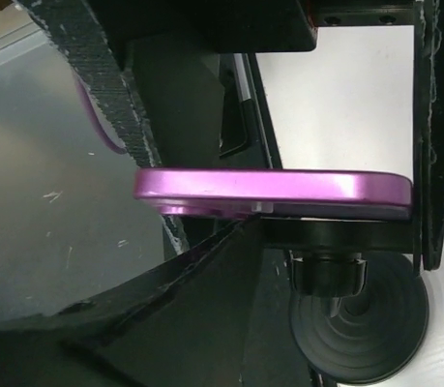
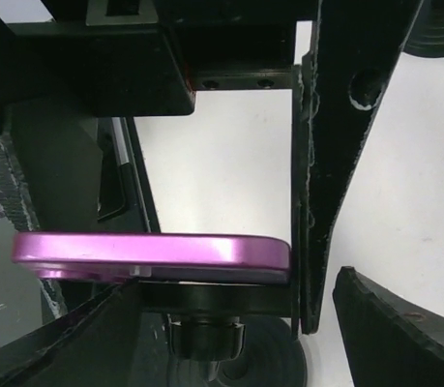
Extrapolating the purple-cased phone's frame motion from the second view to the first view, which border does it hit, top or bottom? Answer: top
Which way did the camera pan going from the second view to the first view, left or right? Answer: left
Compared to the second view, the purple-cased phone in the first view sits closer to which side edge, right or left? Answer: right
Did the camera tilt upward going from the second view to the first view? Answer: no
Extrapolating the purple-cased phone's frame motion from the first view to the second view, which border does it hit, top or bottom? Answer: bottom
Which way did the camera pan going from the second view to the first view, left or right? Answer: left
